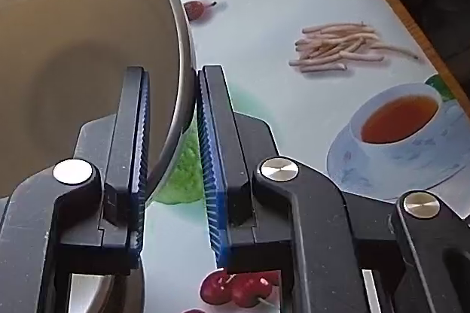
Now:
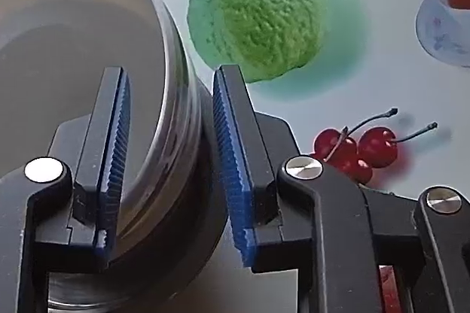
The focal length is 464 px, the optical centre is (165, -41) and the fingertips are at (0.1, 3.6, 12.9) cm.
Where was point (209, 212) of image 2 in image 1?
[128, 299]
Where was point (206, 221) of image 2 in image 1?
[125, 309]
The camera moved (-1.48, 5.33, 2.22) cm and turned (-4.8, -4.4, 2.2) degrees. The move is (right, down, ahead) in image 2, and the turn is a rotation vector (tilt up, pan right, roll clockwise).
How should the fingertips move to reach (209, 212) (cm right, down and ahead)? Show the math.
In image 1: (128, 299)
Lens distortion: too large to triangulate
Estimated depth ≈ 13.9 cm
Right of the camera ≈ 1.5 cm
Down from the camera ≈ 8.5 cm
From the fingertips = (right, down, depth) − fingertips = (1.5, 8.5, 13.9) − (0.1, 3.6, 12.9) = (1.4, 4.9, 1.0) cm
Would the fingertips close on that exact spot? no
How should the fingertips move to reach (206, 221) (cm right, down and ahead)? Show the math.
In image 1: (125, 309)
Lens distortion: too large to triangulate
Estimated depth ≈ 13.6 cm
Right of the camera ≈ 1.4 cm
Down from the camera ≈ 8.7 cm
From the fingertips = (right, down, depth) − fingertips = (1.4, 8.7, 13.6) − (0.1, 3.6, 12.9) = (1.3, 5.1, 0.7) cm
Would the fingertips close on that exact spot? no
